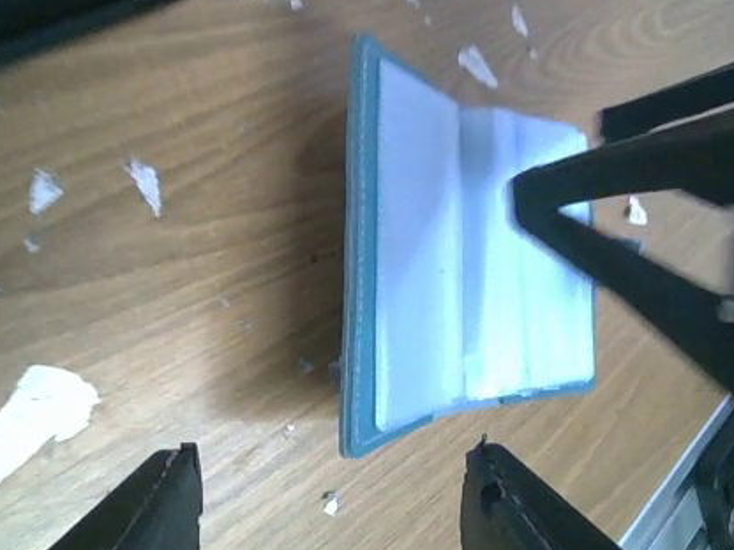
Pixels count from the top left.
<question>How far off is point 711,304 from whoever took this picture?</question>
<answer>Looks like 15.5 centimeters.</answer>
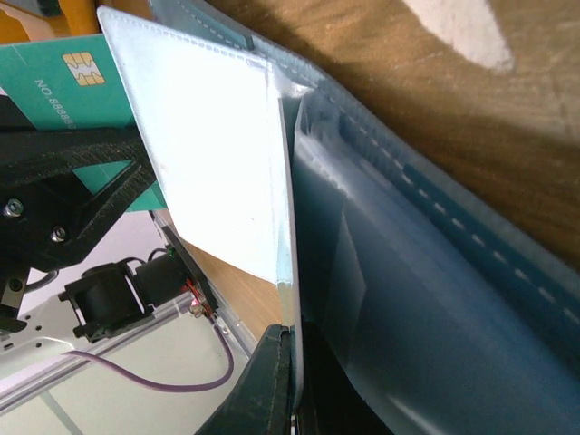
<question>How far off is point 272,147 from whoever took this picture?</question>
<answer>Looks like 8.7 centimeters.</answer>
